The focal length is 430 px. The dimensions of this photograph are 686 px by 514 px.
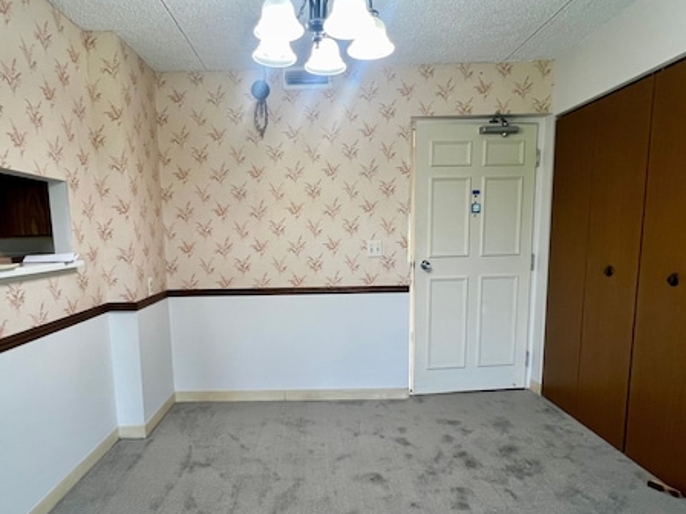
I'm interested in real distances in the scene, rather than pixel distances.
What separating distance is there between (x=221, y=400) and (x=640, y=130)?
10.3 feet

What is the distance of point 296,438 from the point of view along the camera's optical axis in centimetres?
257

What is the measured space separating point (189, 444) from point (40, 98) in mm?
2012

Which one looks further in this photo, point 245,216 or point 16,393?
point 245,216

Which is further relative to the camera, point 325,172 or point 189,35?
point 325,172

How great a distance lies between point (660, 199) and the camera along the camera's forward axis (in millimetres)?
2310

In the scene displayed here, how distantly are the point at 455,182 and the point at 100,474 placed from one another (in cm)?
297

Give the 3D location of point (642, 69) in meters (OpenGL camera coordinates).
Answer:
(1.53, 0.95, -2.45)

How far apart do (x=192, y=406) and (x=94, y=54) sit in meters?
2.37

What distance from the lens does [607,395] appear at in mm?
2610

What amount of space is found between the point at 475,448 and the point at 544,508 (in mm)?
572

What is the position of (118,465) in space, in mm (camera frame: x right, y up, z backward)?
(-1258, -1172, -2206)

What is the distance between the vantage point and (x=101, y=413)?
2.34 meters

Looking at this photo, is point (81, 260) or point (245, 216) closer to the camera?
point (81, 260)

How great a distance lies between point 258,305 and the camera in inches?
126

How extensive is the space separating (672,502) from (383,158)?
255cm

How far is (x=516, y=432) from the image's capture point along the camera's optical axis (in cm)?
271

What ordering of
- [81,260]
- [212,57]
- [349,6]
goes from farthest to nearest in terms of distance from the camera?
[212,57] > [81,260] > [349,6]

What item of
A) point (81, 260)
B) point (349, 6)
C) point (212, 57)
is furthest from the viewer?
point (212, 57)

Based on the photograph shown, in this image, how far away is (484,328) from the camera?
3.39 meters

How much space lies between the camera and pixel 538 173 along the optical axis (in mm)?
3384

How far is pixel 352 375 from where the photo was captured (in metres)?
3.27

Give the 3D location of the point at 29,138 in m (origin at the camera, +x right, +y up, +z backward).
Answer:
(-1.43, 0.53, -1.91)
